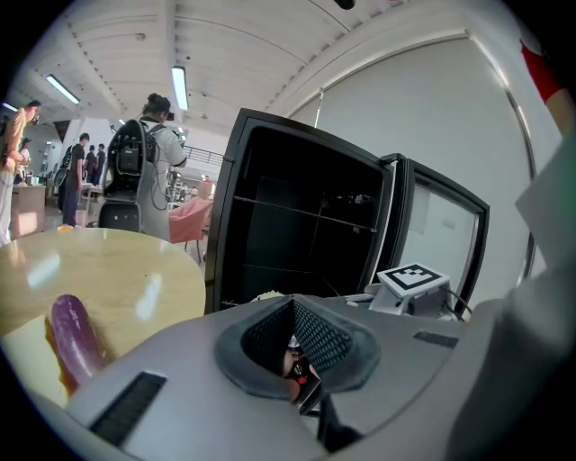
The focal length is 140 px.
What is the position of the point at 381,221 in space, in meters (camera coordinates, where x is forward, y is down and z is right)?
(0.295, -0.015, 0.222)

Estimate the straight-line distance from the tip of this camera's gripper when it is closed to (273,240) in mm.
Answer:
459

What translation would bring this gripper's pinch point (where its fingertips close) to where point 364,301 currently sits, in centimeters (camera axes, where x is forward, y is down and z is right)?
(2.4, 3.0, 7.8)

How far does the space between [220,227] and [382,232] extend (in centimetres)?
35.3

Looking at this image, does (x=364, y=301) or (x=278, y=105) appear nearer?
(x=364, y=301)

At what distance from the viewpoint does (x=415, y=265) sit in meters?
0.14

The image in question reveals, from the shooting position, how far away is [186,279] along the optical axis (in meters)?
0.22

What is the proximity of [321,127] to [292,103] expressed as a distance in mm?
1018

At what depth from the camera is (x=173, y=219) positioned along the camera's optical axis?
1316mm

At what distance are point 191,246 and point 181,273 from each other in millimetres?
2433

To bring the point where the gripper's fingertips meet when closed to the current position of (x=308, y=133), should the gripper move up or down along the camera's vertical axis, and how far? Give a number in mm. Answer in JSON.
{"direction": "up", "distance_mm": 242}

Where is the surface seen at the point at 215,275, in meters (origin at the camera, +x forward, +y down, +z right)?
(0.233, 0.091, -0.141)

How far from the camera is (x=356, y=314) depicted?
74 mm

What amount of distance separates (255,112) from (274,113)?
9.179 feet

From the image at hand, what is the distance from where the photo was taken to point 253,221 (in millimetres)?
534

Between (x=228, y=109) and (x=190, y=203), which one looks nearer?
(x=190, y=203)

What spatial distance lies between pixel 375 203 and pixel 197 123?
174.14 inches

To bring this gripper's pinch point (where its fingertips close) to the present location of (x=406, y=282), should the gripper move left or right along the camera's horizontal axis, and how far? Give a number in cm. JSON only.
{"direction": "right", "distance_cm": 11.7}

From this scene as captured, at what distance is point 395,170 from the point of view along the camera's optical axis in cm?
29.3

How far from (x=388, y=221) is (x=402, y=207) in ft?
0.16

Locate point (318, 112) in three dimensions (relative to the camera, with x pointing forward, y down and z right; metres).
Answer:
(1.405, -1.475, 0.360)

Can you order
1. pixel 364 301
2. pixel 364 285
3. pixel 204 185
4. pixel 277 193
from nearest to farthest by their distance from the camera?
pixel 364 301, pixel 364 285, pixel 277 193, pixel 204 185

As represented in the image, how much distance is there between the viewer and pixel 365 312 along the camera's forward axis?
75mm

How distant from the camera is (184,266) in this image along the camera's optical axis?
0.828ft

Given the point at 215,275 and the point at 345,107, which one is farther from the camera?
the point at 345,107

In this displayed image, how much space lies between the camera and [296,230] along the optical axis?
0.58 m

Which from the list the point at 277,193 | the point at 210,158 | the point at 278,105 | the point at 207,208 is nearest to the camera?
the point at 277,193
